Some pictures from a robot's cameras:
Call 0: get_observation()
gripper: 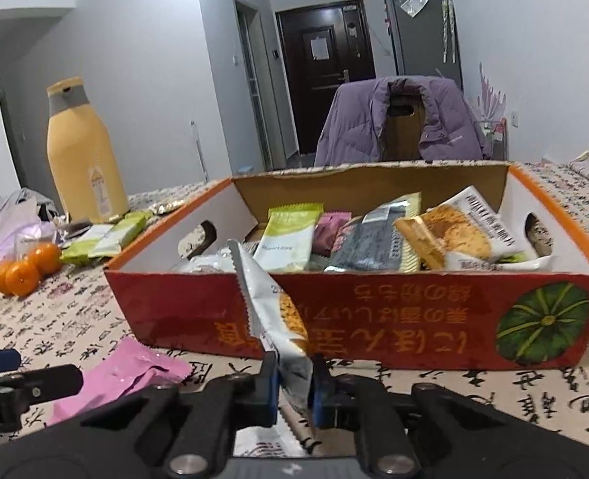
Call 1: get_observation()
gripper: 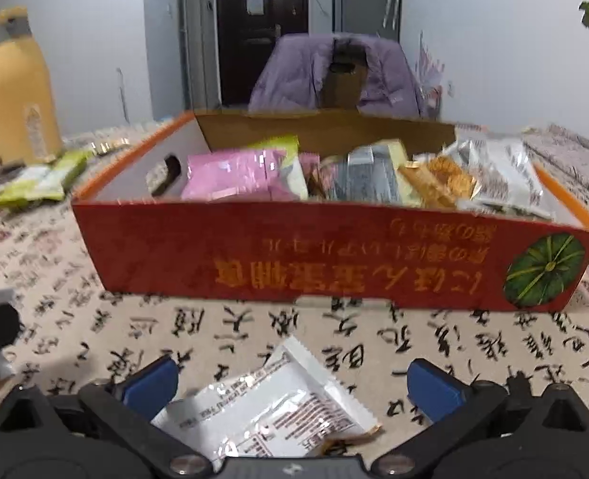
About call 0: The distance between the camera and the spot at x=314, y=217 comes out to 32.5 centimeters.
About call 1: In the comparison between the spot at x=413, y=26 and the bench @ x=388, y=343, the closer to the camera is the bench @ x=388, y=343.
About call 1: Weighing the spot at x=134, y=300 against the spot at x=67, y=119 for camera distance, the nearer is the spot at x=134, y=300.
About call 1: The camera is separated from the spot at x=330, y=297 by 21.2 centimeters.
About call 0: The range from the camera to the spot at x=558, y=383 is 15.2 centimeters.
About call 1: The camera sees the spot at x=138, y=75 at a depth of 233.2 centimeters.
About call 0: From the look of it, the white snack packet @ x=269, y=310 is 12.4 centimeters from the camera.
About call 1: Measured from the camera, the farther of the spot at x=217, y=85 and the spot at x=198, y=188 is the spot at x=217, y=85.
